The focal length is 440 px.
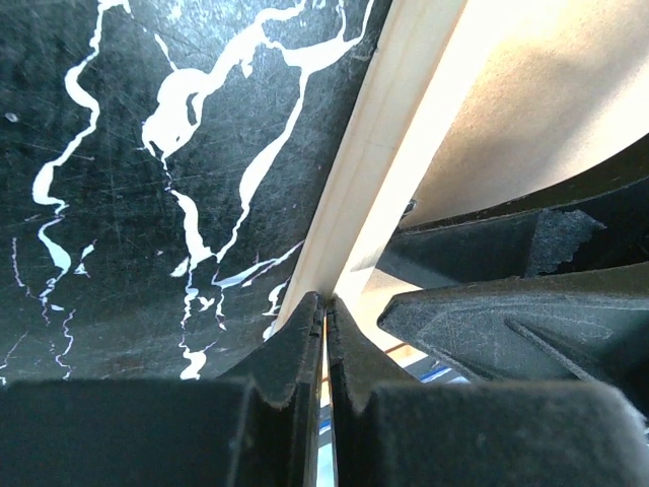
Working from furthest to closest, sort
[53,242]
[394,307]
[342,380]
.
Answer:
[394,307] > [53,242] > [342,380]

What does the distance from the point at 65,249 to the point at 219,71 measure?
2.11 inches

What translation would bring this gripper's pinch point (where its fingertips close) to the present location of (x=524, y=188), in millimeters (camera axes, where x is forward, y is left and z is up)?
(45, -90, 44)

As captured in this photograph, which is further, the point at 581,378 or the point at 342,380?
the point at 581,378

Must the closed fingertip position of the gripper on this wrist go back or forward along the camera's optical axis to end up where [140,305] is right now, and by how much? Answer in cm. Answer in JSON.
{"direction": "back", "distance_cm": 2.1}

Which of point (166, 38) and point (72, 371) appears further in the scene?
point (72, 371)

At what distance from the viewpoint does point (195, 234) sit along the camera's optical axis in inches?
4.72

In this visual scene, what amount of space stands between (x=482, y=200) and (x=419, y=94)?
0.089 m

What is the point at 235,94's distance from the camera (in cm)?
9.6

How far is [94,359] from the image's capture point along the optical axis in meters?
0.135

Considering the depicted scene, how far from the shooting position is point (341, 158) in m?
0.127

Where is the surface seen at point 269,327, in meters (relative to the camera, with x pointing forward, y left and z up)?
(0.181, 0.023, -0.034)

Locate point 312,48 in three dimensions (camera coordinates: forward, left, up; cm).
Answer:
(9.8, 0.3, 4.4)

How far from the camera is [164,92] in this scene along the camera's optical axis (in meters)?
0.087

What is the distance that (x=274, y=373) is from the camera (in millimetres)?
79

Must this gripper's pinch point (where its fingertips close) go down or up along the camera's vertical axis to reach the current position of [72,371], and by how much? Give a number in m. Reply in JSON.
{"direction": "down", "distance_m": 0.020}

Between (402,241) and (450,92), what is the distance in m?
0.056

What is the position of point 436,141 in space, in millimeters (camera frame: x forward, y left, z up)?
(120, -31, 28)

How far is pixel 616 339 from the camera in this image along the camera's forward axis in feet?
0.398

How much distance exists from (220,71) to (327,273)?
0.241 feet

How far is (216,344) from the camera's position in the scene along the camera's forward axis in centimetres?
16.8

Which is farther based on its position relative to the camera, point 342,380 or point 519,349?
point 519,349

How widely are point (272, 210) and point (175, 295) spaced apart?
0.129 ft

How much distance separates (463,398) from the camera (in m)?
0.033

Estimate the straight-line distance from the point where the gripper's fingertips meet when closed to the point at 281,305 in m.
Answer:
0.030

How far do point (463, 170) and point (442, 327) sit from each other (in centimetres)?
6.2

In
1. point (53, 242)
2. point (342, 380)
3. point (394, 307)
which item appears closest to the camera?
point (342, 380)
